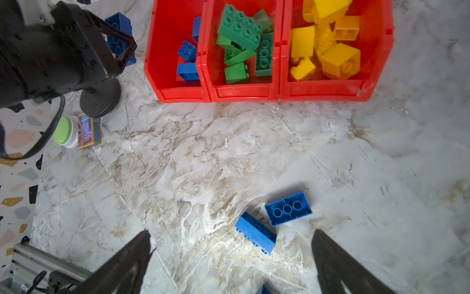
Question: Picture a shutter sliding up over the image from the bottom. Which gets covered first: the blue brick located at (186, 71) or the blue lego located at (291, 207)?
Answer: The blue lego

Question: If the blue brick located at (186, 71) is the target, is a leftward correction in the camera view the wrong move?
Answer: No

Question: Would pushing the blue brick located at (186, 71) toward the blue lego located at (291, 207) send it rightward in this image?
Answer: Yes

